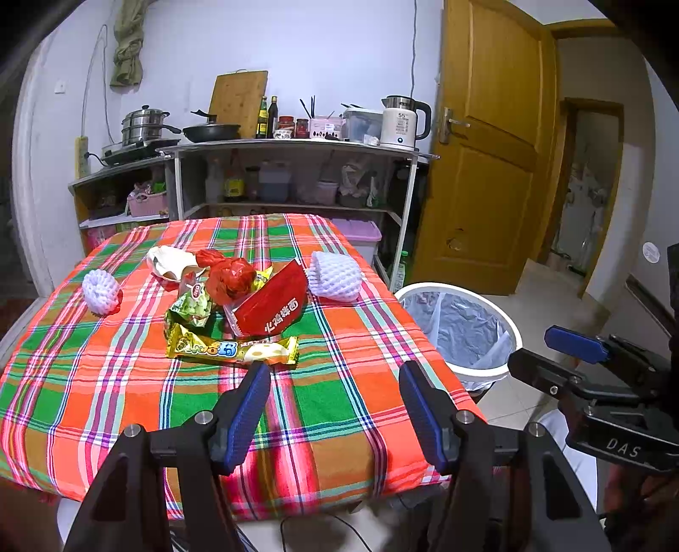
the red noodle packet camera distance = 10in
the surface at (x=519, y=250) camera distance = 51in
the crumpled red plastic bag camera range = 10in
the surface at (x=176, y=252) camera range = 13in
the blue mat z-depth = not in view
the yellow snack wrapper at (x=231, y=350) distance from viewpoint = 8in
